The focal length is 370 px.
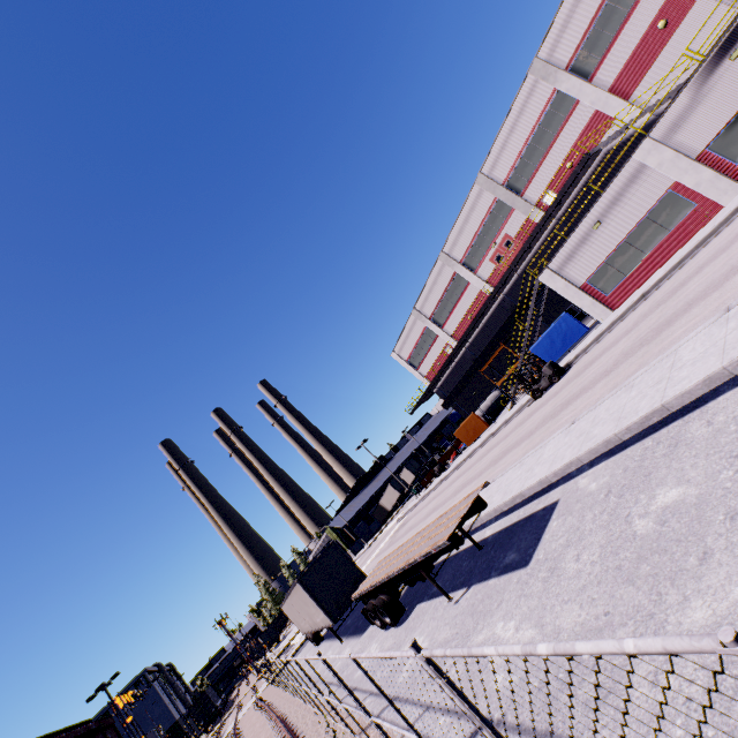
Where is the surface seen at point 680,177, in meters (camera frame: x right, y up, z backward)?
(15.35, 9.45, -18.16)

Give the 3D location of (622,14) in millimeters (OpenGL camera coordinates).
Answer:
(15359, 21516, -22391)

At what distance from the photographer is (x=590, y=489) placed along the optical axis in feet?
27.7

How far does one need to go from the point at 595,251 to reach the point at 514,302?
13210 millimetres

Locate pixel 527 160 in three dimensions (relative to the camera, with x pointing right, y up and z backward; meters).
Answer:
(12.58, 16.52, -29.28)

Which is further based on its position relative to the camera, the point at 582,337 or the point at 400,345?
the point at 400,345

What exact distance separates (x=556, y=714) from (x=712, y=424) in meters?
5.25

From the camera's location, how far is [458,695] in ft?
7.45

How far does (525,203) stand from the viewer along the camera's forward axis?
100ft

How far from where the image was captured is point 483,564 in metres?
10.7

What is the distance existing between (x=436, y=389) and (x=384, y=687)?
39.7m

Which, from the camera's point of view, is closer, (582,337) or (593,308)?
(593,308)

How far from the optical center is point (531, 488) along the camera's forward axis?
1082 cm

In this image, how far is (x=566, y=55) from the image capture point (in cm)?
2477

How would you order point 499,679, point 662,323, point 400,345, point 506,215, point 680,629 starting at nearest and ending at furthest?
point 680,629, point 499,679, point 662,323, point 506,215, point 400,345

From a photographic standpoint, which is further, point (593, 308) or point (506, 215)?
point (506, 215)

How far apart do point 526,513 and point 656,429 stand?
443cm

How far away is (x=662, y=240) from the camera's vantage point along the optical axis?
1995 cm

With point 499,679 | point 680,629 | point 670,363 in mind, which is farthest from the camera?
point 670,363

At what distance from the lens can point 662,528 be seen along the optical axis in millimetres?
5484

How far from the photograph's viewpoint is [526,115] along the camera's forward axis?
27797mm

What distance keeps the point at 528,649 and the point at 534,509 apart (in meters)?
10.4

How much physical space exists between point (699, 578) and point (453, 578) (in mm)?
9020
